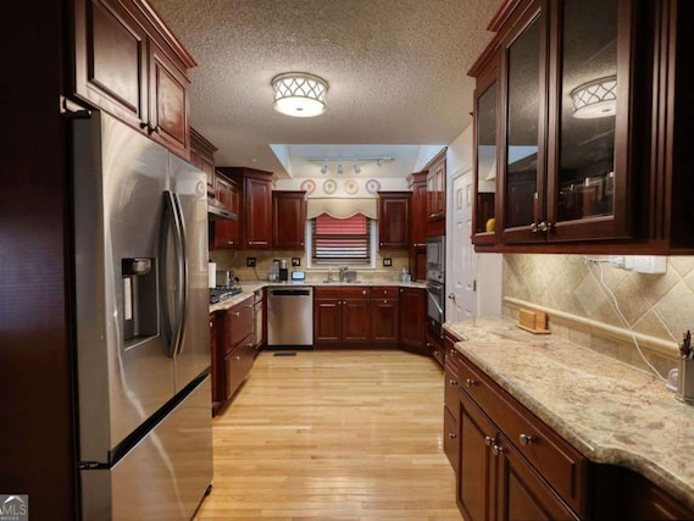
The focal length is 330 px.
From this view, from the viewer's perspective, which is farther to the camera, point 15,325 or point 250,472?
point 250,472

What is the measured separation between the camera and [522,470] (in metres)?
1.04

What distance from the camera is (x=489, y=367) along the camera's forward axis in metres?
1.28

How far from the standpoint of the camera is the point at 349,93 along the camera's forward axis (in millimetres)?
2286

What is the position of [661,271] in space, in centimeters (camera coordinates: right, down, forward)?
(109, 4, 118)

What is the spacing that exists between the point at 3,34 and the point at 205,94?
134 centimetres

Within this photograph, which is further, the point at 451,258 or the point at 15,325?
the point at 451,258

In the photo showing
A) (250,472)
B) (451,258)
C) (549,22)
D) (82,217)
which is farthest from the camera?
(451,258)

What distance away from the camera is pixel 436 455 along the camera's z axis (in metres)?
2.19

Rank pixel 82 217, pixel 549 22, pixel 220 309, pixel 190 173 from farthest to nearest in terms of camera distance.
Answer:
pixel 220 309
pixel 190 173
pixel 549 22
pixel 82 217

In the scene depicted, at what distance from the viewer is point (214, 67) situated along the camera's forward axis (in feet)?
6.40

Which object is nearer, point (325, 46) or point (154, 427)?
point (154, 427)

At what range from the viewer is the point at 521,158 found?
146 centimetres

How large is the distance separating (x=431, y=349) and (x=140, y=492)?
11.0 ft

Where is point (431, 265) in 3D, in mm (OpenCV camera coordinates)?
(1007, 57, 4018)

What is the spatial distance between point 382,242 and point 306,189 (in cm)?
138

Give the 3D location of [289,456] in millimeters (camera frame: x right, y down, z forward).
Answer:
(-376, 1281, 2167)

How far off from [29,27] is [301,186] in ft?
13.3

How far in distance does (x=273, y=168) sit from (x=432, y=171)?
205cm

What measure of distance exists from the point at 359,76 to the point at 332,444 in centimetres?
244

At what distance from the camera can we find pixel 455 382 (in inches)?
66.4

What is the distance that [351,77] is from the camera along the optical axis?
6.85 feet

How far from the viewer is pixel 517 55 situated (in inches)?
57.4
